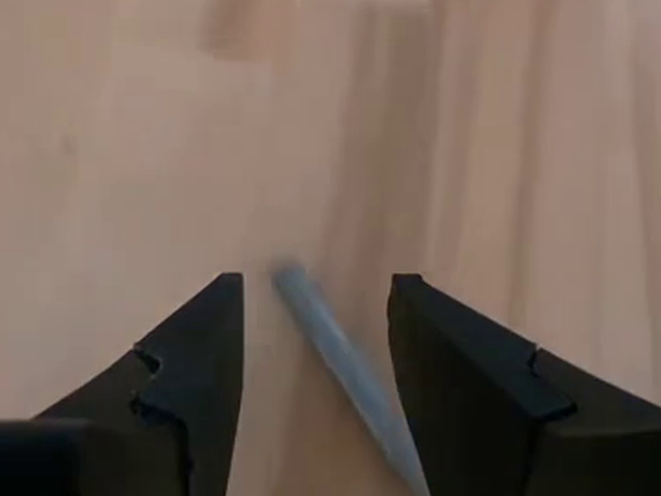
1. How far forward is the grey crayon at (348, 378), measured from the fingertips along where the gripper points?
21 mm
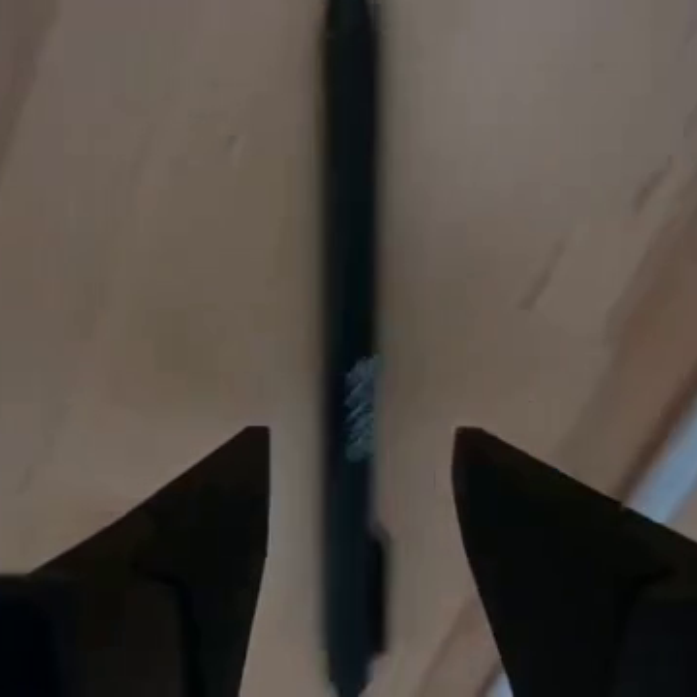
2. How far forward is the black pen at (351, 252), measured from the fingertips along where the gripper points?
5 mm
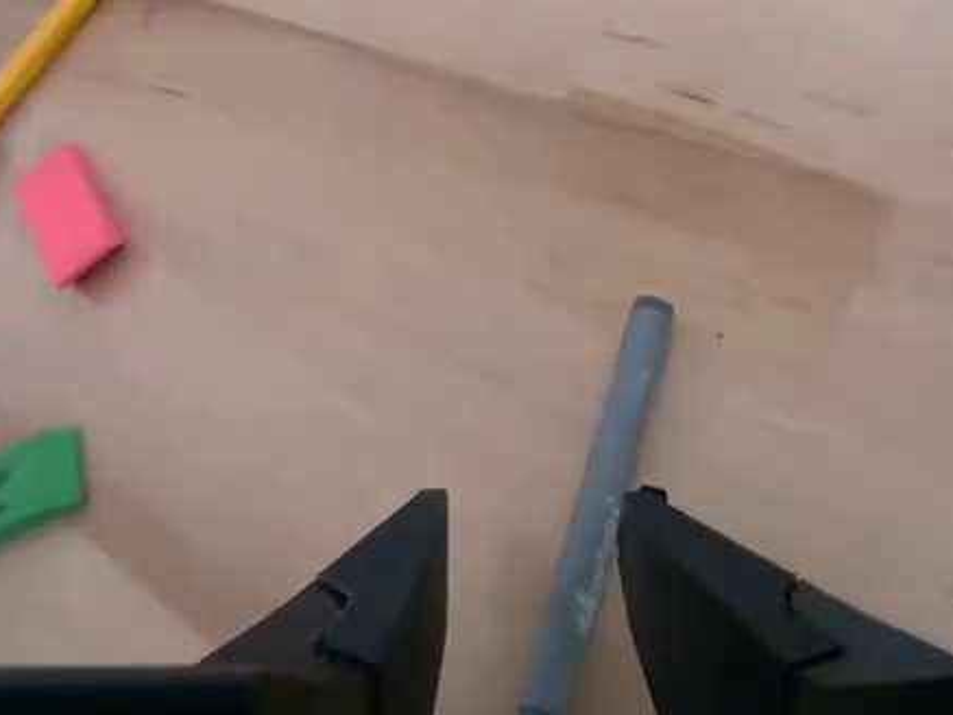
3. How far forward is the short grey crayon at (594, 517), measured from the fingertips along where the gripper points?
15 mm
